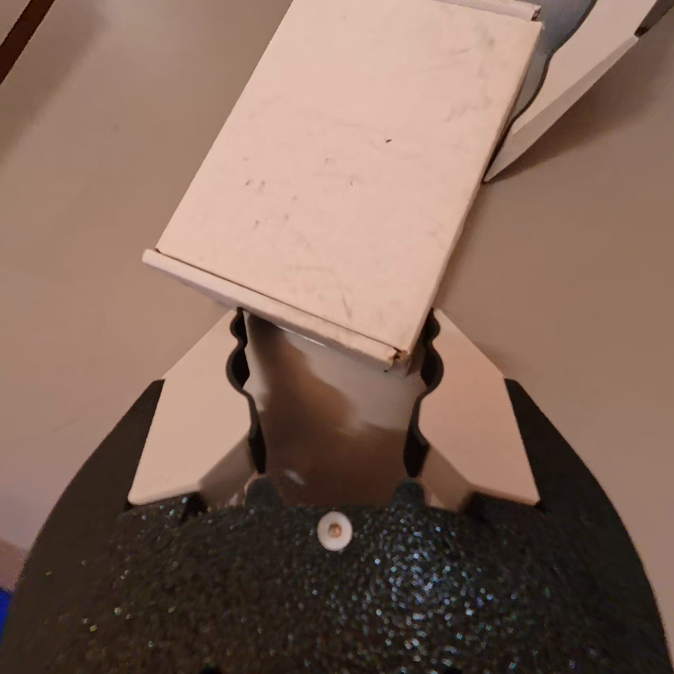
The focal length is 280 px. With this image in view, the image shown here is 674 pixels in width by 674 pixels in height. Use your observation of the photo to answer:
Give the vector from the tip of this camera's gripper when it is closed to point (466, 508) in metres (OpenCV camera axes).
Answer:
(0.029, 0.052, -0.090)

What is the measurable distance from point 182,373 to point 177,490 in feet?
0.13

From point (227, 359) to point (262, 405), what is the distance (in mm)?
60

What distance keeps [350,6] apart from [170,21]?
167 mm

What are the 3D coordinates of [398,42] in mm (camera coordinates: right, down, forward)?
(26, -123, 118)

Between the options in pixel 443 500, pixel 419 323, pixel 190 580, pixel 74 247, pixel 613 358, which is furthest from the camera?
pixel 74 247

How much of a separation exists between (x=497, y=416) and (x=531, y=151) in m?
0.17

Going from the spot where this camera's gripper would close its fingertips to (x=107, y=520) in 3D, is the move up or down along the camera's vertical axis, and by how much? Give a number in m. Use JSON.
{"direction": "down", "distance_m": 0.050}

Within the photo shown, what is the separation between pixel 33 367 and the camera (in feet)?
0.53

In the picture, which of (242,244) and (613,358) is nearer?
(242,244)

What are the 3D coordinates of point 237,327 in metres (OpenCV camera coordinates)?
(-0.041, -0.004, 0.117)

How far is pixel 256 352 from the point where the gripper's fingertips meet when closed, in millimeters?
50

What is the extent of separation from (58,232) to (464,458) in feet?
0.82

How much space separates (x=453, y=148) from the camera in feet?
0.35

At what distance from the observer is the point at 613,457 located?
132 millimetres

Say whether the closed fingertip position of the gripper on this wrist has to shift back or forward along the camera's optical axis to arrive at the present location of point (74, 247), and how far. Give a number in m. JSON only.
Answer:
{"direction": "forward", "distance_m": 0.021}

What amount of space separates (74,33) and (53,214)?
14.5 cm

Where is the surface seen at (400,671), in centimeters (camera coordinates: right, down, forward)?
(0.8, 4.3, 3.7)

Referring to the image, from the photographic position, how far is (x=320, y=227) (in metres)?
0.11

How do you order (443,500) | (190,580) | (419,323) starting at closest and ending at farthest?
(190,580) → (443,500) → (419,323)

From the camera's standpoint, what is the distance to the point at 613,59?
0.370 feet

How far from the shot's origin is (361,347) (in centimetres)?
9.7

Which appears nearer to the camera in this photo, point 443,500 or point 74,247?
point 443,500

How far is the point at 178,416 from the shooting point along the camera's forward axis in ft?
0.25

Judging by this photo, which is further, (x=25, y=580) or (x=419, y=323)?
(x=419, y=323)

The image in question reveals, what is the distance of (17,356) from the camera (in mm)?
164

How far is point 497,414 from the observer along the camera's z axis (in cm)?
7.7
